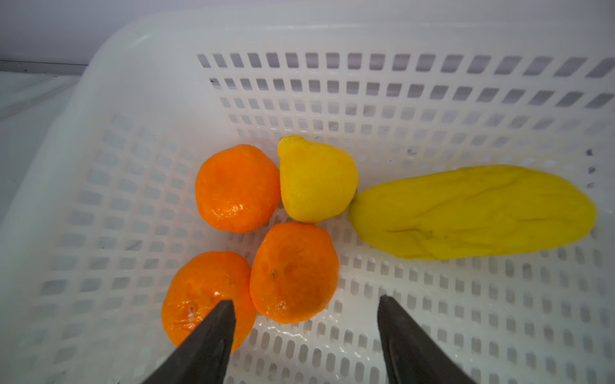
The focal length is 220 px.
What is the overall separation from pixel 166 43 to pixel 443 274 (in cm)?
21.7

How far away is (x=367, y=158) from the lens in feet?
0.520

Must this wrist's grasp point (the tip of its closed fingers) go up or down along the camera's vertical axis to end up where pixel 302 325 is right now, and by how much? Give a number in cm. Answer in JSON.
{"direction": "down", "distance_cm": 4.4}

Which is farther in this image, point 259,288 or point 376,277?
point 376,277

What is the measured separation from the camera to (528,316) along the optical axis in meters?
0.134

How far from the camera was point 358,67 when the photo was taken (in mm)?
106

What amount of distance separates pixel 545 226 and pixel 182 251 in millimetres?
217

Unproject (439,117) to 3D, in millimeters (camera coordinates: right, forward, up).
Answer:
(74, 117, 35)

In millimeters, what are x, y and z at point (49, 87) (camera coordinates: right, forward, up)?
(-346, 292, 125)

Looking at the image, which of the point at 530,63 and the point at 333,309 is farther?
the point at 333,309

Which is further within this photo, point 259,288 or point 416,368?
point 259,288

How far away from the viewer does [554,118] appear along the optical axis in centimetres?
10.3

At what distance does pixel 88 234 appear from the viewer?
113mm

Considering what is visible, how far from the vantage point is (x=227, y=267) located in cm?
13.7

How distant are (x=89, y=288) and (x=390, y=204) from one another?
17.0 centimetres

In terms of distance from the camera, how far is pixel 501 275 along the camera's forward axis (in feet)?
0.466

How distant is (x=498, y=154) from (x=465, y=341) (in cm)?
11.1

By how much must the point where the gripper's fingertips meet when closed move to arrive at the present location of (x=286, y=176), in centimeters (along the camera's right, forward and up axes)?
(-1.0, 4.1, 5.6)

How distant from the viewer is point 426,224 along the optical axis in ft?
0.378

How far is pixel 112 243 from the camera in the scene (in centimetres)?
12.3

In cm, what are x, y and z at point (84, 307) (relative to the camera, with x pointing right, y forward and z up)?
(-11.6, 11.4, -6.0)

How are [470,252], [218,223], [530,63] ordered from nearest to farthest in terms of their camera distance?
[530,63] < [470,252] < [218,223]

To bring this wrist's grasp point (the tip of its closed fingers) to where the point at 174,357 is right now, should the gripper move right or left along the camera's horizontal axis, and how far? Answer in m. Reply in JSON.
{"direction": "left", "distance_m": 0.037}

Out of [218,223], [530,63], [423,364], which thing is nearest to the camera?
[423,364]

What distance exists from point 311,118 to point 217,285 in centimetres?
11.4

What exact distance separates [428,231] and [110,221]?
0.175 meters

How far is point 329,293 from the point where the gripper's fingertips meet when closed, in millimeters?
36
